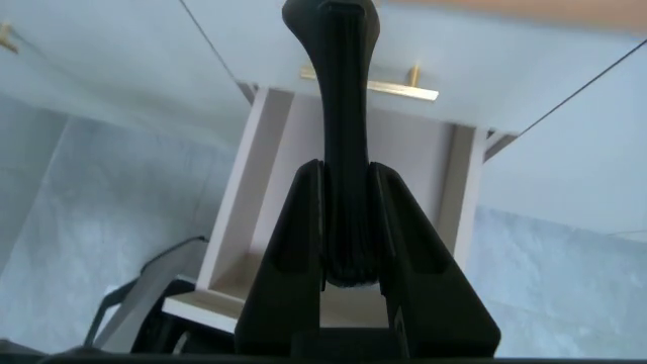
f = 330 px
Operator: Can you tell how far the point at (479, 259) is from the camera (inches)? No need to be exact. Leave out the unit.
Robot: 38
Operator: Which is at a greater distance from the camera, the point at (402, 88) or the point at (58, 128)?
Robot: point at (58, 128)
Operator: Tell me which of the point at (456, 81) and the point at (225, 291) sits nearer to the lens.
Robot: point at (456, 81)
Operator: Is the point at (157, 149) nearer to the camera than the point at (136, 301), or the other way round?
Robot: point at (136, 301)
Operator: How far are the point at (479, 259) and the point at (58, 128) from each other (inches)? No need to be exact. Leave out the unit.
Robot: 57
